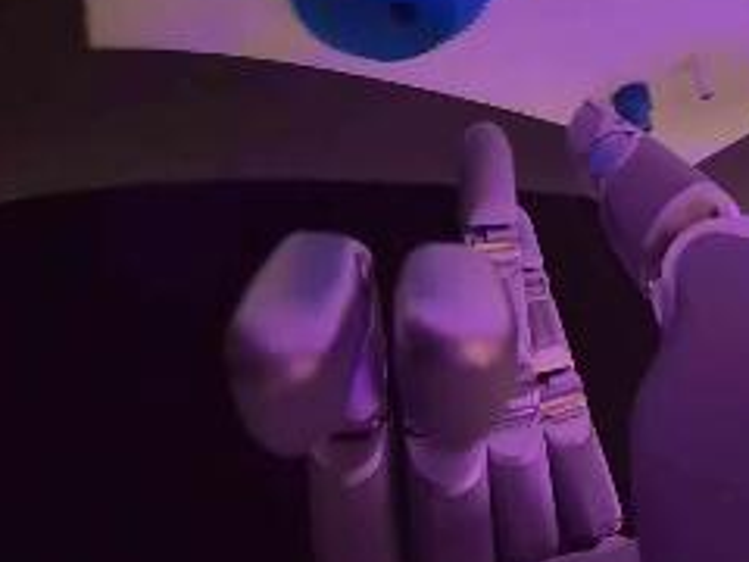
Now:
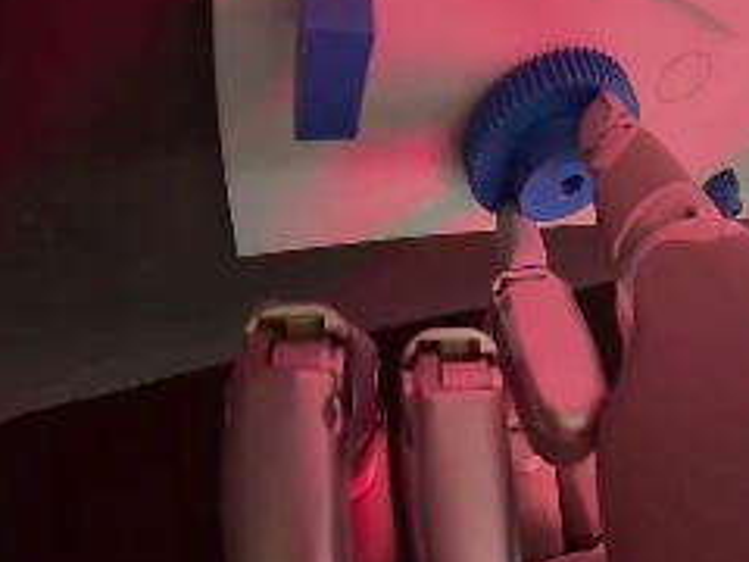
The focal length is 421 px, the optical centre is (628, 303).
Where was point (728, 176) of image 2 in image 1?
[640, 91]
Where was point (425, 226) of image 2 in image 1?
[285, 52]
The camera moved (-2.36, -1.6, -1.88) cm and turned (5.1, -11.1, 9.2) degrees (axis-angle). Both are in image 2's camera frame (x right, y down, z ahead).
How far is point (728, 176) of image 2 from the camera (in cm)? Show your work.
Same point in image 1: (640, 91)
Lens distortion: too large to triangulate
Depth: about 23.2 cm
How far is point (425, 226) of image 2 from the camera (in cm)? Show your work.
Same point in image 1: (285, 52)
Lens distortion: too large to triangulate
Depth: about 14.8 cm
